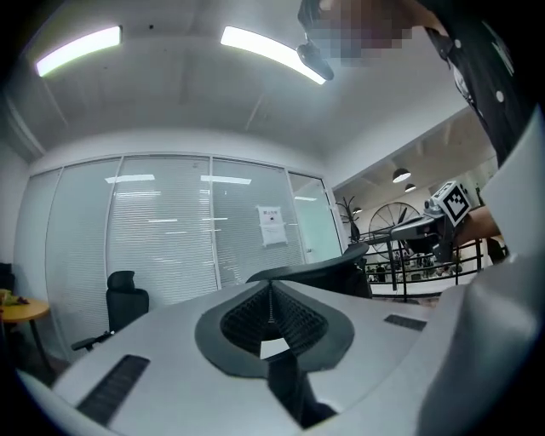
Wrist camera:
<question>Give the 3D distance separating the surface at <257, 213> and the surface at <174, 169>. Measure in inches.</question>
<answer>40.1in.</answer>
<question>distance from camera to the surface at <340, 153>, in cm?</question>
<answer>205.7cm.</answer>
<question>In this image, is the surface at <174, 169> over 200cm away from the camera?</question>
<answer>No.</answer>
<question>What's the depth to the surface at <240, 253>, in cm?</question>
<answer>121.1cm.</answer>
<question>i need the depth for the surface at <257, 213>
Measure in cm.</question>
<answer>143.1cm.</answer>
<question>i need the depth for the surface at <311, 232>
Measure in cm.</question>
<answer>180.6cm.</answer>
